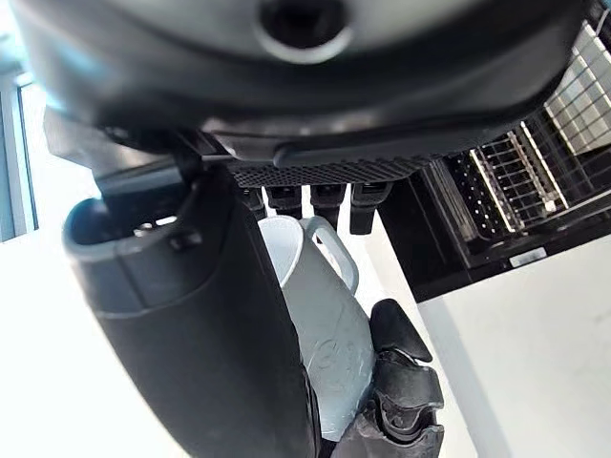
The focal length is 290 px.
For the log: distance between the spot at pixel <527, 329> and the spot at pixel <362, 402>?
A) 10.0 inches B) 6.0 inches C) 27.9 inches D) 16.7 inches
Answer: D
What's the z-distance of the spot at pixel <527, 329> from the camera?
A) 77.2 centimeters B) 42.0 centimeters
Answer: B
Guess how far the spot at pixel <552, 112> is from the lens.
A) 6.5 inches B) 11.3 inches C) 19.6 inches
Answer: C
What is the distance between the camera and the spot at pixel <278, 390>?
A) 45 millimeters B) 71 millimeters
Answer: B
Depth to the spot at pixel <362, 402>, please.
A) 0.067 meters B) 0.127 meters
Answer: B
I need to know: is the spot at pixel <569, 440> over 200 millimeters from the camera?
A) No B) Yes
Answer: B
